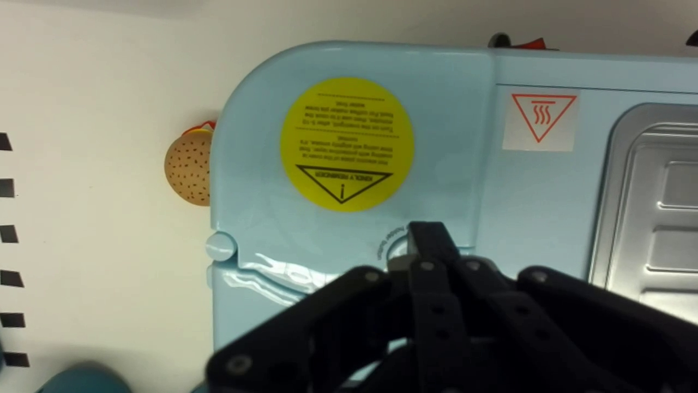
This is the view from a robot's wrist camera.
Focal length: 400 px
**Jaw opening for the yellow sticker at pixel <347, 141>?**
The yellow sticker at pixel <347, 141> is approximately 0.064 meters in width.

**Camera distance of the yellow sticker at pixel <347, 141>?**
The estimated depth of the yellow sticker at pixel <347, 141> from the camera is 0.192 meters.

